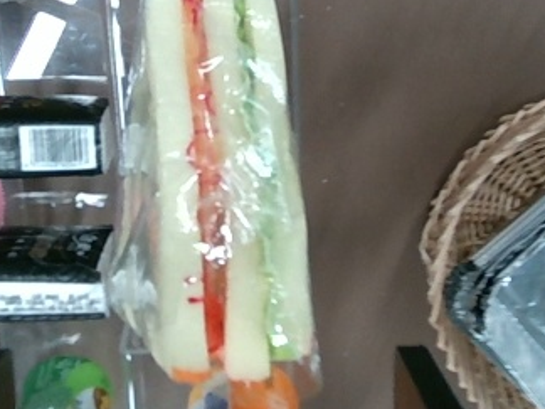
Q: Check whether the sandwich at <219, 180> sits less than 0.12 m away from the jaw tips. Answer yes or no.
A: Yes.
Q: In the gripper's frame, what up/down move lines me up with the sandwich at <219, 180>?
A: 0.031 m up.
